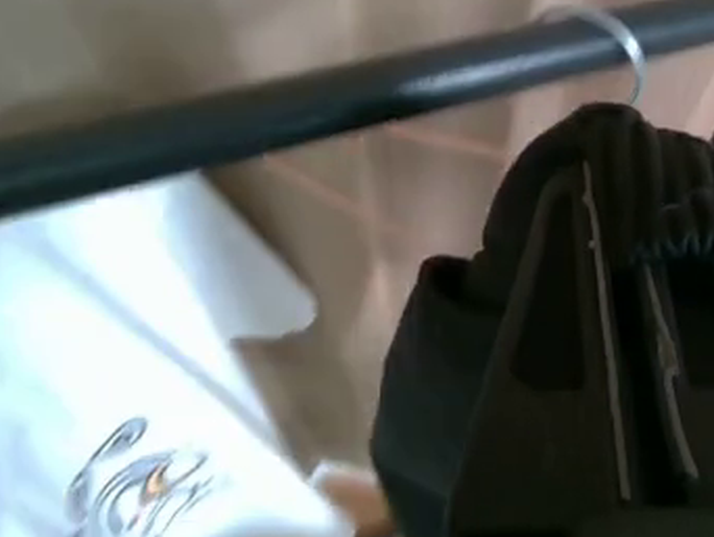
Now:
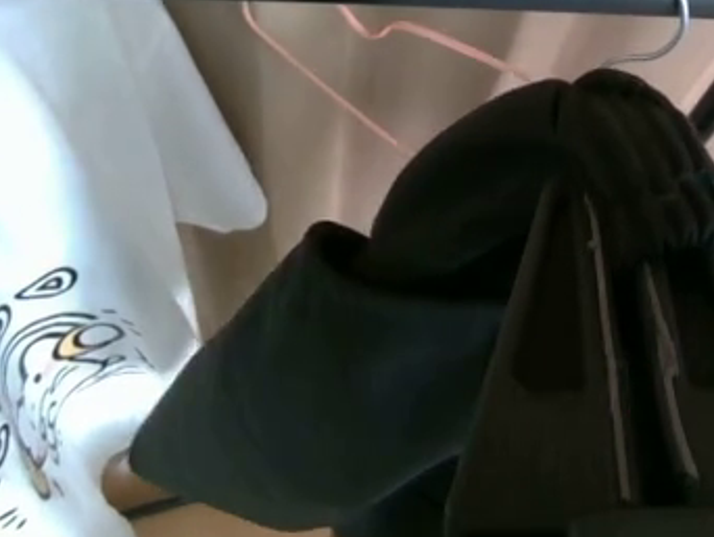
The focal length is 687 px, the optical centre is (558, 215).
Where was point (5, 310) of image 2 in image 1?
[83, 476]
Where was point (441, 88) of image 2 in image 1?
[457, 145]
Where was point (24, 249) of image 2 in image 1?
[90, 415]
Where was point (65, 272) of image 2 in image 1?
[134, 423]
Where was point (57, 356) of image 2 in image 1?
[145, 497]
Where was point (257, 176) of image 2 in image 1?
[298, 274]
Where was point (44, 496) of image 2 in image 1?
out of view
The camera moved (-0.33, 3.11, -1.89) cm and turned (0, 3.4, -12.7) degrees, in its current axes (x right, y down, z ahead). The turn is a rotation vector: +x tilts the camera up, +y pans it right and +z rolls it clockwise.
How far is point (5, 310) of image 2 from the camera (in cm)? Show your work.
Same point in image 1: (83, 476)
Lens distortion: too large to triangulate
Depth by eye ≈ 42.1 cm
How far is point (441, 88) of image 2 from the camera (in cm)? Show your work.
Same point in image 1: (457, 145)
Lens distortion: small
Without the rotation = (457, 145) rotated by (0, -3.4, 12.7) degrees = (433, 119)
Disparity in y = 119 - 88 = 31 px
Pixels from centre = 119 - 215 = -96 px
Depth = (focal length * move down - pixels from centre * move ahead) / disparity = (687 * 3.11 - (-96) * (-1.89)) / 31 = (2136.57 - 181.44) / 31 = 1955.13 / 31 = 63.1 cm
